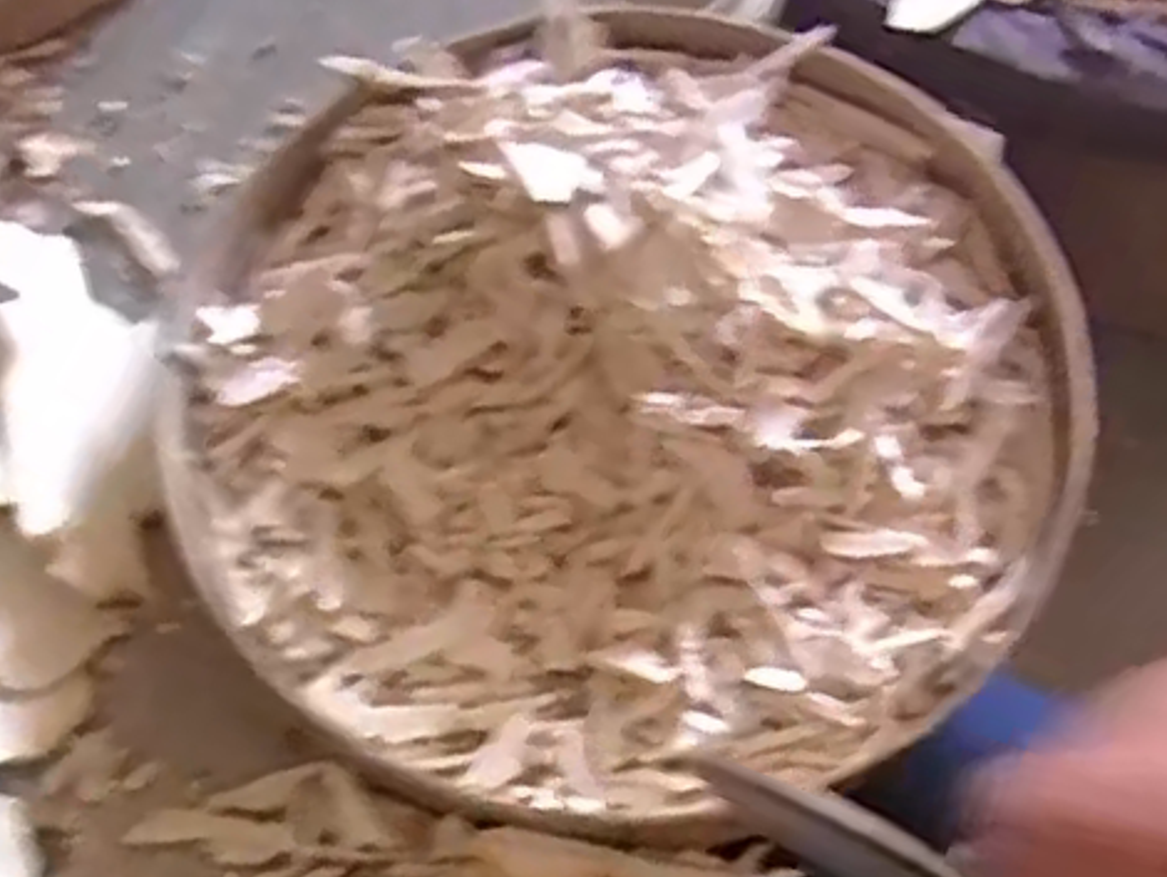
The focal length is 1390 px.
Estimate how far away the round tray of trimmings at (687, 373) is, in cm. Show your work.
Opposite edges: (156, 421), (1098, 421)
Real size ≈ 31.9 cm
Size in pixels = 1098 − 156 = 942 px
Depth = focal length × real size ÷ size in pixels = 1390 × 31.9 ÷ 942 = 47.1 cm
